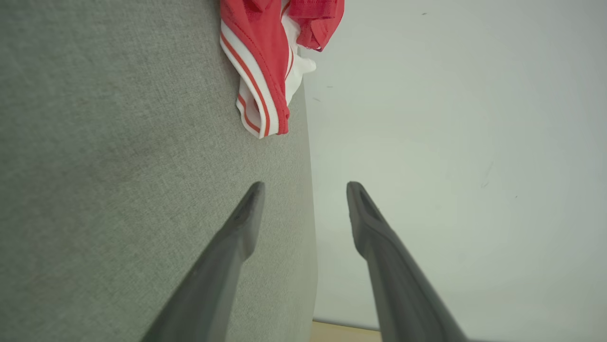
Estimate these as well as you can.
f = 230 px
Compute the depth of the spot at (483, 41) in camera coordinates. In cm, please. 45
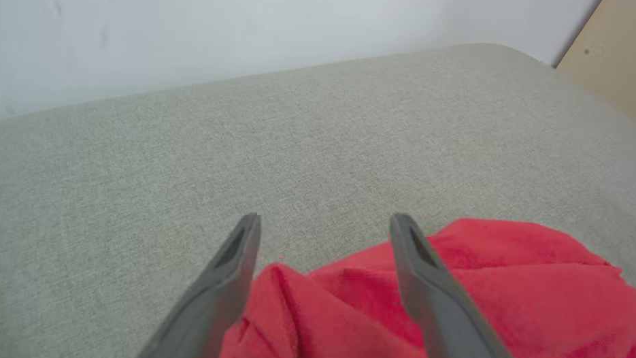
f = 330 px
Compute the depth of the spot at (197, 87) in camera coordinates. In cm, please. 31
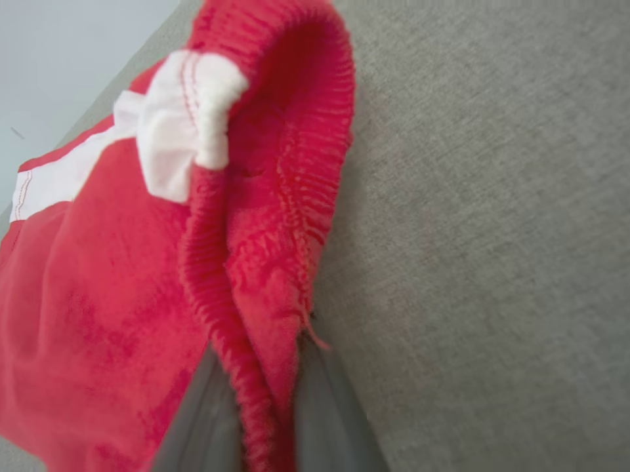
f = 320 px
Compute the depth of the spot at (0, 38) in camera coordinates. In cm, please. 29
